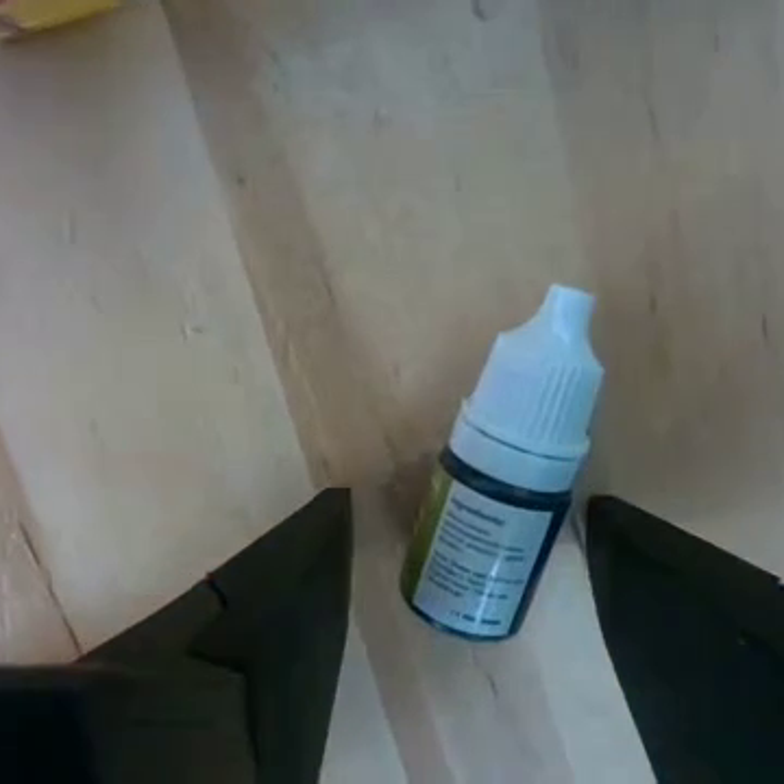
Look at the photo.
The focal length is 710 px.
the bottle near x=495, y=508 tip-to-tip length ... 5 cm
